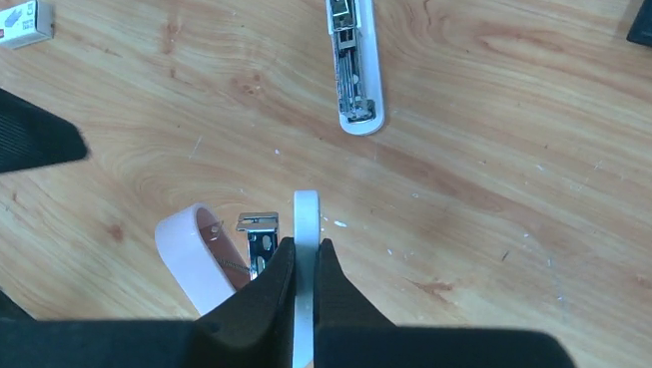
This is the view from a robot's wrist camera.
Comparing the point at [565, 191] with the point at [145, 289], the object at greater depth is the point at [145, 289].
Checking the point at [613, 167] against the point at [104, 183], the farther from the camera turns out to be the point at [104, 183].
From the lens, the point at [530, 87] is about 10.1 inches away.
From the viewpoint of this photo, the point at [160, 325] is 1.3 inches away.
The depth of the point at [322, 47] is 12.0 inches.
